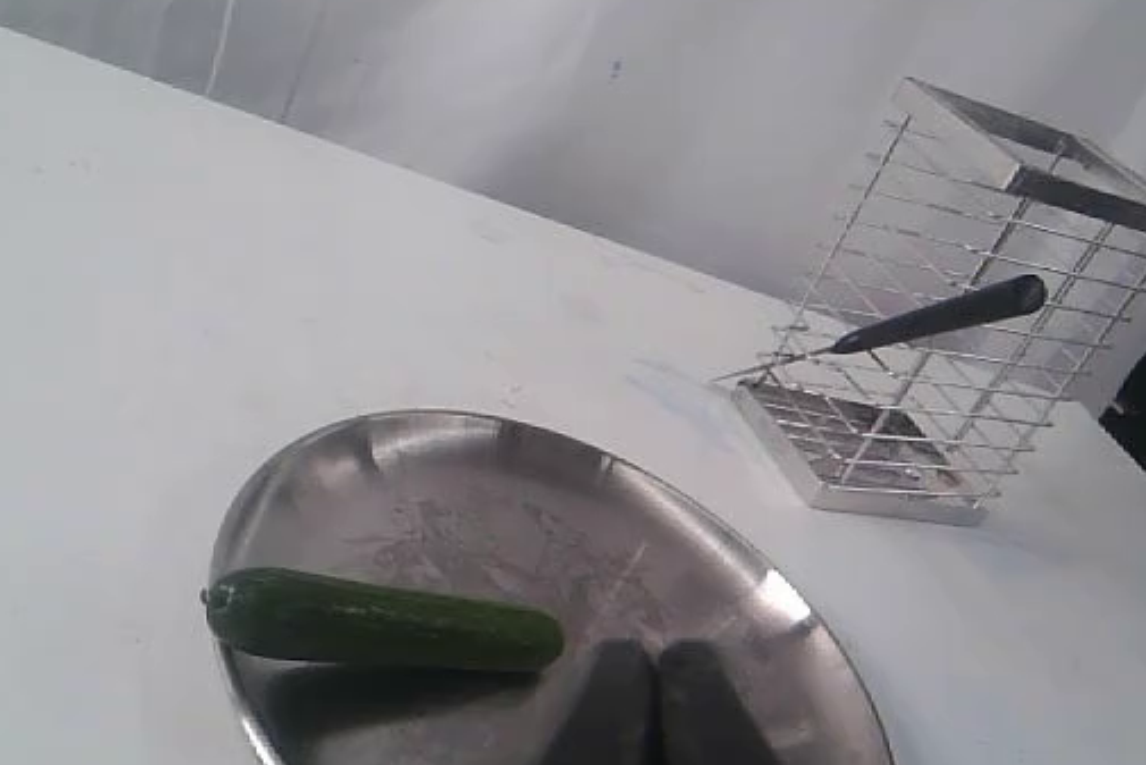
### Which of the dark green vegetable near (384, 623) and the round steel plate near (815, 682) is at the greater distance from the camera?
round steel plate

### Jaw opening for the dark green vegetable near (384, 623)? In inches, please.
1.0

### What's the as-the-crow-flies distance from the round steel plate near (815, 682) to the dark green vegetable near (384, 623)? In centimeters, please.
18.3

